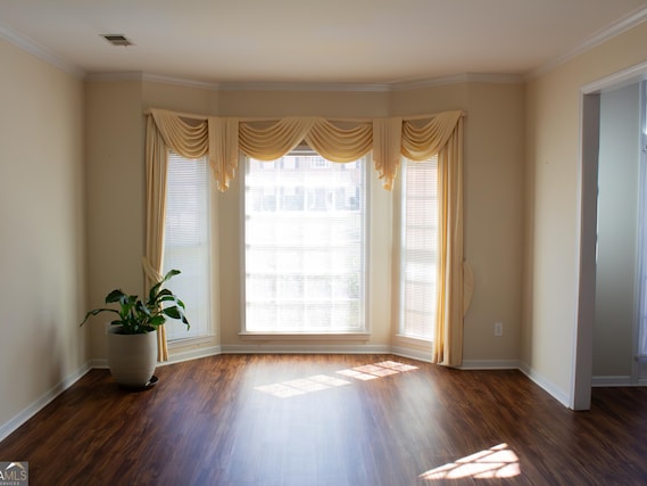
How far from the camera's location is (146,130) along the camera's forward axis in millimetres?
4676

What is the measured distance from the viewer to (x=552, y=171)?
428cm

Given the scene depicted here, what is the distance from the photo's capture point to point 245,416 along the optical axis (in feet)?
12.3

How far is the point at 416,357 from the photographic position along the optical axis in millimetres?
5140

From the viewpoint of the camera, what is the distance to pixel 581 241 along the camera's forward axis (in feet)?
12.5

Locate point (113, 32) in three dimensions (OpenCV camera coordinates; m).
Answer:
(-1.42, -1.42, 3.55)

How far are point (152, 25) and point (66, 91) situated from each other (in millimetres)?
1362

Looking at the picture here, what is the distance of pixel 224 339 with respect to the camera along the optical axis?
5293 millimetres

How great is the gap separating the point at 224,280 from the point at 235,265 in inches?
7.4

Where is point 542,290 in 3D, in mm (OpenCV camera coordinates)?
(1848, 402, 4444)

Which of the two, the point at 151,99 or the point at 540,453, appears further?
the point at 151,99

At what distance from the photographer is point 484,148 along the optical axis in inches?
188

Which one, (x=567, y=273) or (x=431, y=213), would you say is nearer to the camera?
(x=567, y=273)

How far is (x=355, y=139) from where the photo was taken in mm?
4991

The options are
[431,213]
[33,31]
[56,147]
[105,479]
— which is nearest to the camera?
[105,479]

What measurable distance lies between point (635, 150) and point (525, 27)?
1.62 metres

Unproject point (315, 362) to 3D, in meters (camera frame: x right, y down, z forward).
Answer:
(-0.08, 1.14, 5.00)

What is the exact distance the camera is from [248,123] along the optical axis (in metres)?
5.05

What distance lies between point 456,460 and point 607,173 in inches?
105

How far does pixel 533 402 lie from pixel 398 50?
113 inches

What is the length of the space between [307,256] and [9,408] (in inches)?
111

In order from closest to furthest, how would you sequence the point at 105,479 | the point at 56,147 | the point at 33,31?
the point at 105,479 → the point at 33,31 → the point at 56,147

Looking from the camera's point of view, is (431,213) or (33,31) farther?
(431,213)
